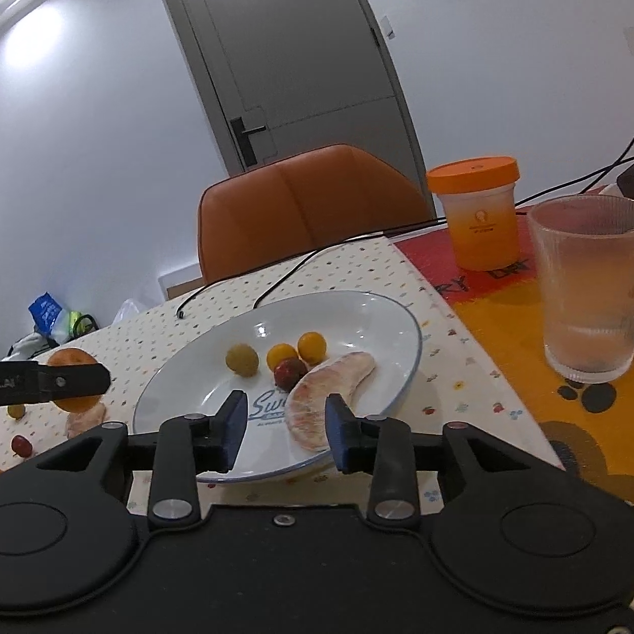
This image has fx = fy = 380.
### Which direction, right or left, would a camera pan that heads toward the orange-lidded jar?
Right.

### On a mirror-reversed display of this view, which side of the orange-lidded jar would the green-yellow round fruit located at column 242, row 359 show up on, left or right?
Right.

